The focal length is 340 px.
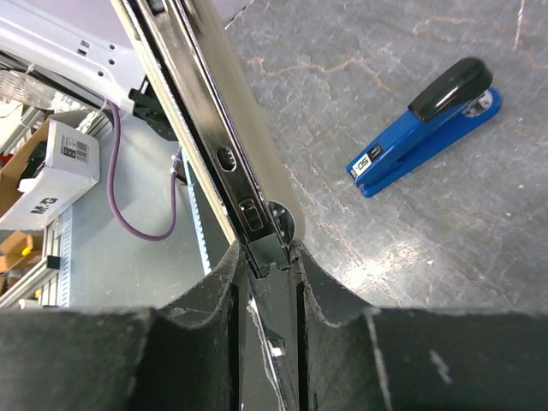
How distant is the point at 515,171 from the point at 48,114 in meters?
1.292

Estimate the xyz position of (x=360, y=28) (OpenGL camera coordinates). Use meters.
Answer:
(0.114, 0.230, -0.431)

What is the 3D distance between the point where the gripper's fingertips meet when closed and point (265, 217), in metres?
0.026

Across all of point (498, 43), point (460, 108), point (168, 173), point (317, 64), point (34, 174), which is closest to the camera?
point (460, 108)

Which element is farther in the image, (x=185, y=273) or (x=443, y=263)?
(x=185, y=273)

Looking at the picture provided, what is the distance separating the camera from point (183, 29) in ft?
0.353

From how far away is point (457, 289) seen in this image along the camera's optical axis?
0.281 meters

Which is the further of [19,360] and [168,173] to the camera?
[168,173]

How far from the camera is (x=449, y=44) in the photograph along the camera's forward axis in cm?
35.4

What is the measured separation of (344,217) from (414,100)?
134 mm

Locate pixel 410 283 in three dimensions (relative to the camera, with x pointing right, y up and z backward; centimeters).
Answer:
(12.6, -7.0, -30.4)

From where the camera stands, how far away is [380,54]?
40.1 centimetres

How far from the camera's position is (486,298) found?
0.878 feet

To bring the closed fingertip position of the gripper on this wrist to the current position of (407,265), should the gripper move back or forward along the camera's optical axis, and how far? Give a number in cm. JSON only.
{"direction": "forward", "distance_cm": 16.1}

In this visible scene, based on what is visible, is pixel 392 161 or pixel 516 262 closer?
pixel 516 262

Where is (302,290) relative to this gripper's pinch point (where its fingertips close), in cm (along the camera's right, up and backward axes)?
(1.0, -0.5, 6.1)

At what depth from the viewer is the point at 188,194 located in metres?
0.523

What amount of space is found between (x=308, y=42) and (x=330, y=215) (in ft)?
0.878

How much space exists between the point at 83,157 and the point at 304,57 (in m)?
0.511

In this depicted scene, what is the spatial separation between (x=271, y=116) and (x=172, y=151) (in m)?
0.210

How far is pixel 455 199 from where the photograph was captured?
30.4 centimetres

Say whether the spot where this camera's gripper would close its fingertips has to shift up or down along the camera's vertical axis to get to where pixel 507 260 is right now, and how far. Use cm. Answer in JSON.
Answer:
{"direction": "down", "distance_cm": 2.6}

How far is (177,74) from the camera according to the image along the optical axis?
0.110m

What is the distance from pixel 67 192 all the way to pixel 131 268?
0.928 feet

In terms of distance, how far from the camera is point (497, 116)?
0.305 meters

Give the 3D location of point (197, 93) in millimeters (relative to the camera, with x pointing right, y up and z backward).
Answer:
(-25, 38, -111)

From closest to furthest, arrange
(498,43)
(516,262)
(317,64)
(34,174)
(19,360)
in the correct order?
(19,360) < (516,262) < (498,43) < (317,64) < (34,174)
